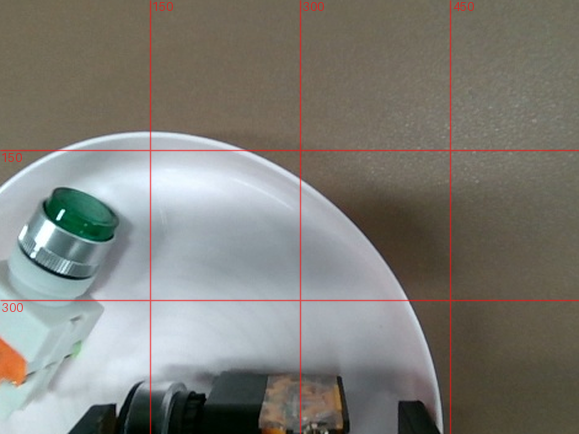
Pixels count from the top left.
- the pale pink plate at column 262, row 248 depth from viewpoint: 16.4 centimetres
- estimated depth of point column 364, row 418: 16.0 centimetres
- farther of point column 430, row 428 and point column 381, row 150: point column 381, row 150
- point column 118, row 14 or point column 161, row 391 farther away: point column 118, row 14
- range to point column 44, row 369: 16.5 centimetres
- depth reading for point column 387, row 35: 15.6 centimetres
